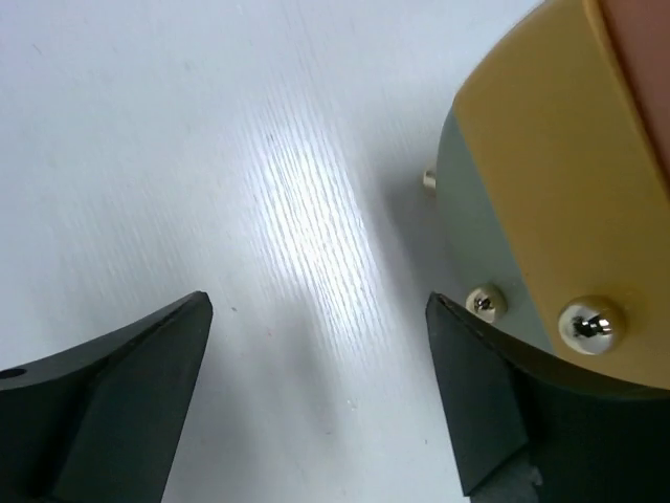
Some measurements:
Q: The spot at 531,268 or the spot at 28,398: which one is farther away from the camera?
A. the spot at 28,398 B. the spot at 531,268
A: B
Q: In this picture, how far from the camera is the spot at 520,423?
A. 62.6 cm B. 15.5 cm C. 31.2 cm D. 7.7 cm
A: D
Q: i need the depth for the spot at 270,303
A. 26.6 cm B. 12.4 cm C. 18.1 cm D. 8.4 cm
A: A
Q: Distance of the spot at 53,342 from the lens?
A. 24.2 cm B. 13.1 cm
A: A
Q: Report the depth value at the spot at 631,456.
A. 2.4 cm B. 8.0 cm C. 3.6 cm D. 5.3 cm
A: D
